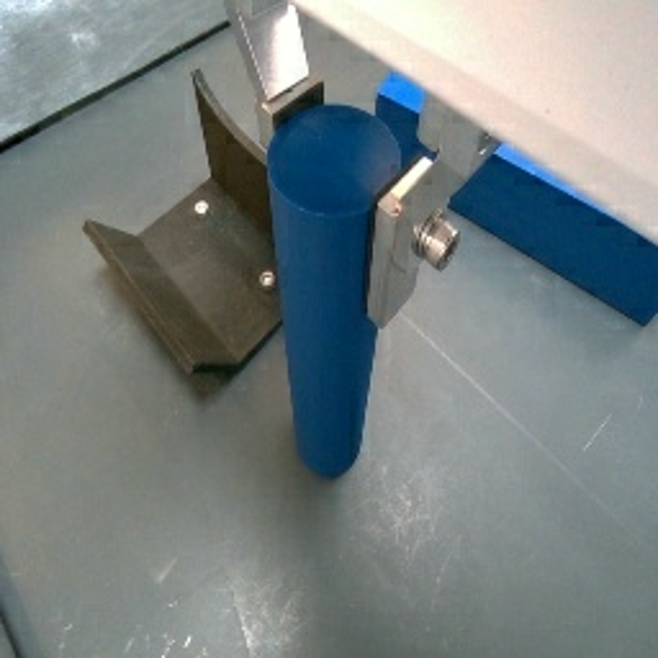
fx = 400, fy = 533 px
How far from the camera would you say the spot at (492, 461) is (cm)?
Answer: 23.6
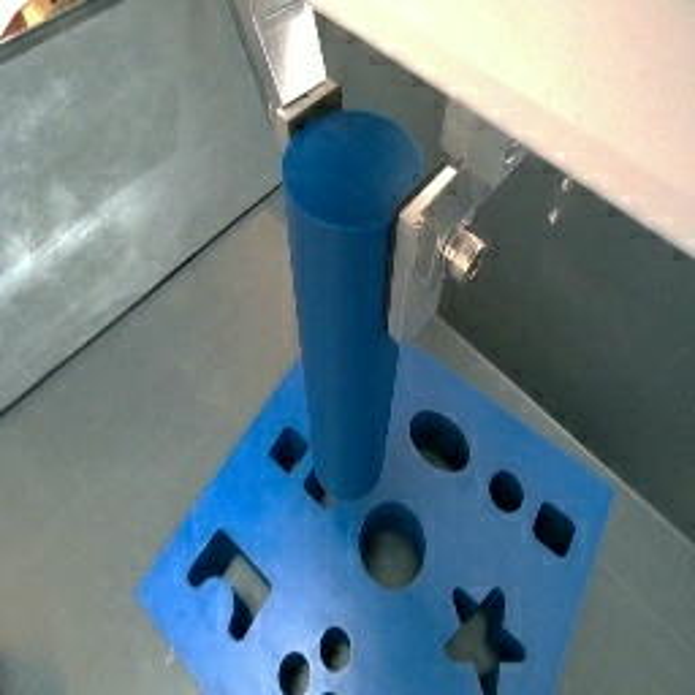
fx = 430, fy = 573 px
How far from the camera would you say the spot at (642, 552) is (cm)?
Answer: 30.8
